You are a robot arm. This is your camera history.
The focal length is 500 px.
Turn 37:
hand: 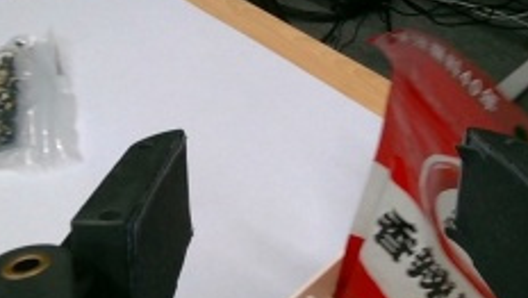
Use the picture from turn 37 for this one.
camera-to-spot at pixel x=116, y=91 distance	49.9 centimeters
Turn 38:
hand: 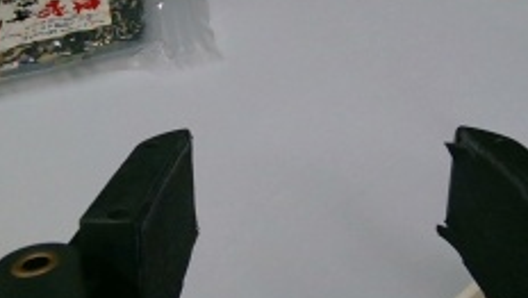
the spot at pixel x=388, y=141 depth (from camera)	28.3 centimeters
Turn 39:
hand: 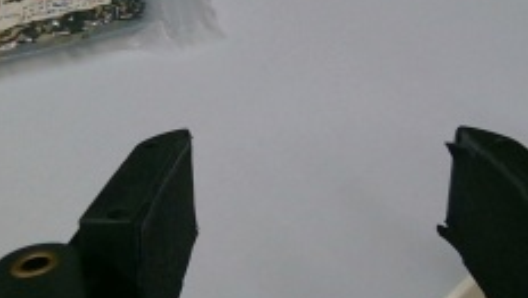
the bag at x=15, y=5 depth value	37.3 centimeters
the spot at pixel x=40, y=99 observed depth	32.0 centimeters
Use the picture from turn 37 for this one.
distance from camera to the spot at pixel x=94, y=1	61.2 centimeters
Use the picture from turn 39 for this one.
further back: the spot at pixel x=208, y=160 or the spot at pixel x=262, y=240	the spot at pixel x=208, y=160
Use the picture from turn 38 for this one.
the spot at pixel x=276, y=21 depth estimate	37.7 centimeters
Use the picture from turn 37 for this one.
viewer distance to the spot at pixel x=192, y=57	54.1 centimeters
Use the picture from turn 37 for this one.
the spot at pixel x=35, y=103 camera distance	47.1 centimeters
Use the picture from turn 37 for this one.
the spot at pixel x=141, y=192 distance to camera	7.7 centimeters
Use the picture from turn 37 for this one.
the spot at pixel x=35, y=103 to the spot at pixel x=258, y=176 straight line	22.4 centimeters
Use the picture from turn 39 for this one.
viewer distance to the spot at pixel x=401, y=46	31.8 centimeters
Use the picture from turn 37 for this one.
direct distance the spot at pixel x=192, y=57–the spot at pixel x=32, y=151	19.1 centimeters
